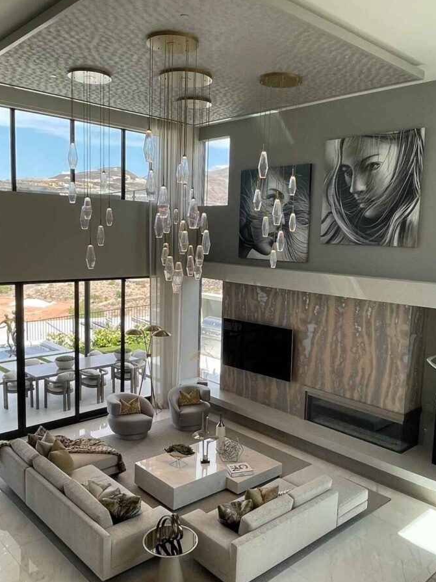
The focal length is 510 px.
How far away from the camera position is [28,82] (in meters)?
6.99

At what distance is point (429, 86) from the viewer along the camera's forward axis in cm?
714

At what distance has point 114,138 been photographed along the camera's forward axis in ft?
31.8

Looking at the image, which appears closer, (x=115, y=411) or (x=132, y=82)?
(x=132, y=82)

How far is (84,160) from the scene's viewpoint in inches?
364

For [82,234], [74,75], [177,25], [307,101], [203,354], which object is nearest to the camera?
[177,25]

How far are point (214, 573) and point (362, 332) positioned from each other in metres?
4.27

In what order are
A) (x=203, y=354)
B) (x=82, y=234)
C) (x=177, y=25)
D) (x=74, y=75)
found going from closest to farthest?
(x=177, y=25) < (x=74, y=75) < (x=82, y=234) < (x=203, y=354)

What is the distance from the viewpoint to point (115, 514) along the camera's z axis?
18.4 feet

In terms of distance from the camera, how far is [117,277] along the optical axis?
9731 mm

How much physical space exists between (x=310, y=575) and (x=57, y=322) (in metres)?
5.91

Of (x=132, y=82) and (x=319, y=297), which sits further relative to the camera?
(x=319, y=297)

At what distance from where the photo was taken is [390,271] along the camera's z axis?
777 centimetres

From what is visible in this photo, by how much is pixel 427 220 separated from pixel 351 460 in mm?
3829

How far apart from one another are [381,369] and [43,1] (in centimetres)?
648

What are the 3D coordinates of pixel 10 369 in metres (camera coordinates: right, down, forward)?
(-3.52, 1.32, 8.78)

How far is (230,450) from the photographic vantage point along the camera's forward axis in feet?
24.7

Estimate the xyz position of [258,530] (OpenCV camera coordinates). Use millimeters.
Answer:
(428, 2506, 5360)

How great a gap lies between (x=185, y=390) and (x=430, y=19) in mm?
7095

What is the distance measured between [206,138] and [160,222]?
231 inches

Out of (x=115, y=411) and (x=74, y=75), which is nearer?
(x=74, y=75)

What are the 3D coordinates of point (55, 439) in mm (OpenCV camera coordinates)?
(-2258, 2069, 7177)

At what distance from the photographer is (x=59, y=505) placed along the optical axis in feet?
19.1
